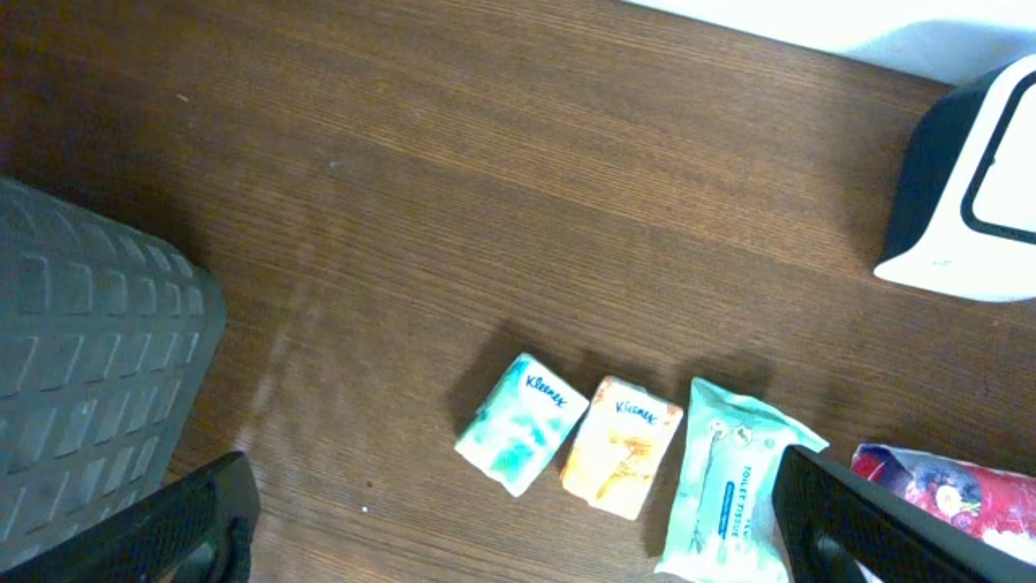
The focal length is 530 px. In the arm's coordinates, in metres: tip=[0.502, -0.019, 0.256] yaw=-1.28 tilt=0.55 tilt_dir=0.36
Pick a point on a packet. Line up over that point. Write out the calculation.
Packet: at (530, 412)
Where the gripper would land: (535, 382)
Gap right in the image ≈ -0.003 m
Gap up in the image ≈ -0.018 m
Image right, in the arm's axes = (cos(yaw), sin(yaw)) = (cos(-1.28), sin(-1.28)) = (0.287, -0.958)
Image up, in the arm's axes = (-sin(yaw), cos(yaw)) = (0.958, 0.287)
Move = gap right · image right + gap up · image up = -0.003 · (0.287, -0.958) + (-0.018) · (0.958, 0.287) = (-0.018, -0.002) m
Target = tip + move = (0.502, -0.019) + (-0.018, -0.002) = (0.484, -0.021) m
Distance to move = √((-0.018)² + (-0.002)²) = 0.018 m
Lined up to begin with (within 0.02 m)? 0.018 < 0.02, so yes
